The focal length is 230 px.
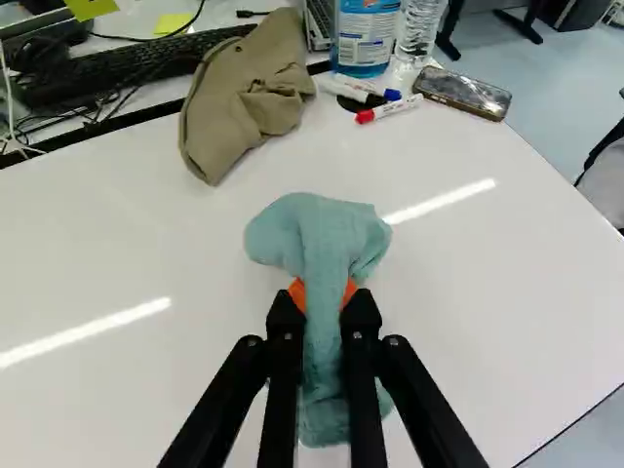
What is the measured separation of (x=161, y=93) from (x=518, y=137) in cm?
62.1

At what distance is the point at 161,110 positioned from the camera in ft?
1.32

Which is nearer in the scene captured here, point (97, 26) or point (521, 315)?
point (521, 315)

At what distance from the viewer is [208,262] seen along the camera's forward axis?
281 mm

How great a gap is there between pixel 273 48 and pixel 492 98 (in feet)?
1.29

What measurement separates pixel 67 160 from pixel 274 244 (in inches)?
17.08

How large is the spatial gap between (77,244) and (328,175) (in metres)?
0.34

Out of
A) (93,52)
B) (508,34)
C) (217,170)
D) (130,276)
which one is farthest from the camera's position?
(508,34)

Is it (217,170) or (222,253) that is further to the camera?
(217,170)

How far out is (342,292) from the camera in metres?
0.13

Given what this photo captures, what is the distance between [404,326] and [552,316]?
0.17 metres

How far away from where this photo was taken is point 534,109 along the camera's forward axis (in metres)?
1.57

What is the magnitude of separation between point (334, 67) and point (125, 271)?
0.47m

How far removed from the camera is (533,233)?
11.61 inches

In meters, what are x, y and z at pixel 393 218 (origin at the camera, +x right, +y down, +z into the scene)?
(0.095, -0.031, 0.306)

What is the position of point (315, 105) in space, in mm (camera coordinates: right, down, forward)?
(-10, -239, 403)

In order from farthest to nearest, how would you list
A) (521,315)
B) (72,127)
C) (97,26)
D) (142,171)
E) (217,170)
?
(97,26)
(72,127)
(142,171)
(217,170)
(521,315)

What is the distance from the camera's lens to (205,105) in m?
0.37

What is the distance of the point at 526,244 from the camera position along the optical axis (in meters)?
0.29

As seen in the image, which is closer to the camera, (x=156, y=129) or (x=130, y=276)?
(x=130, y=276)

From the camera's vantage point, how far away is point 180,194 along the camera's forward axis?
0.33 m

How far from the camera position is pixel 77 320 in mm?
252

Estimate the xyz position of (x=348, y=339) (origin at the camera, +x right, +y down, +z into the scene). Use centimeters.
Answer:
(1.5, 5.2, 12.5)
